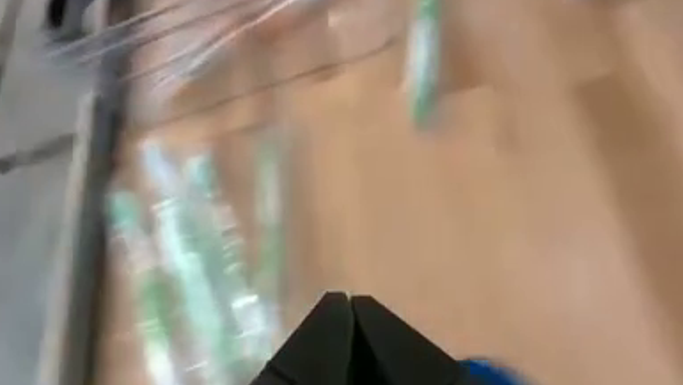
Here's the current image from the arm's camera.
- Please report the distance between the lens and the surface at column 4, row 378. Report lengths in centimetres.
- 150.2 cm
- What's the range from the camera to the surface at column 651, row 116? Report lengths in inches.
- 13.0 in
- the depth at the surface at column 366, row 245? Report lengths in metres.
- 0.342 m
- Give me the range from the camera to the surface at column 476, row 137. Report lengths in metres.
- 0.358 m
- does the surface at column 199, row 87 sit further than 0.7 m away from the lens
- no
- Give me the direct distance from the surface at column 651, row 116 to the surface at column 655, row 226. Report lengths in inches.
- 2.7 in
